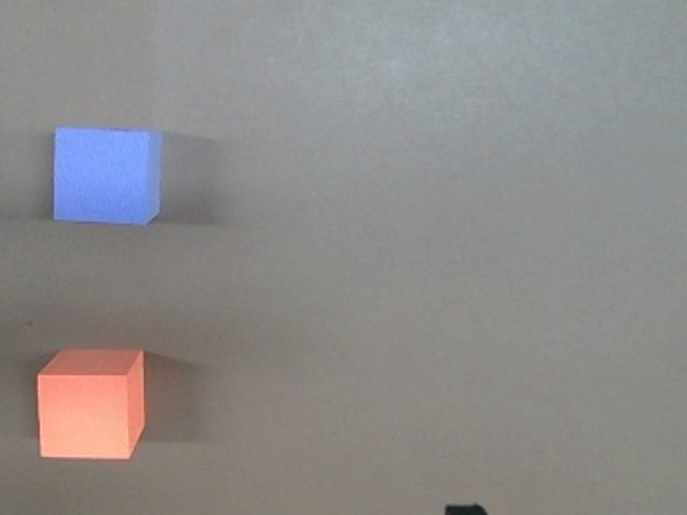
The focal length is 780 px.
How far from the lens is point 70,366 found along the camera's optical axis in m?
0.528

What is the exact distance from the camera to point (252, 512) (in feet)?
1.976

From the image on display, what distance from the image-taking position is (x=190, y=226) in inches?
21.71

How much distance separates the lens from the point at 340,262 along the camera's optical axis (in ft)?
1.856

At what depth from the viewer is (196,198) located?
0.548 m

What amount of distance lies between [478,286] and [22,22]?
374mm

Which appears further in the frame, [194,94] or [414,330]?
[414,330]

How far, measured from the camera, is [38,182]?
0.536 meters

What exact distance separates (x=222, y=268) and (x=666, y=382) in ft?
1.119

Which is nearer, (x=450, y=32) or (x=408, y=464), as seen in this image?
(x=450, y=32)

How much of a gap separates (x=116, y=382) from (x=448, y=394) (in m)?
0.245

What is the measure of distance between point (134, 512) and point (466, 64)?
1.373 ft

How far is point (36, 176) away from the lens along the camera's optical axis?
1.755ft

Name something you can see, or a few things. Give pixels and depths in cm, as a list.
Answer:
- purple block [104, 176]: 48.2 cm
- orange block [88, 404]: 51.5 cm

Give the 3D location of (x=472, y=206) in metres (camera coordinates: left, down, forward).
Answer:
(-0.091, -0.037, 0.564)

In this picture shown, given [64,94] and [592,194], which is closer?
[64,94]

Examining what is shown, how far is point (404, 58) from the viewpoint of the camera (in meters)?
0.539

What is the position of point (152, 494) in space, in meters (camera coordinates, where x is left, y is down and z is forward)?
(0.149, 0.184, 0.593)
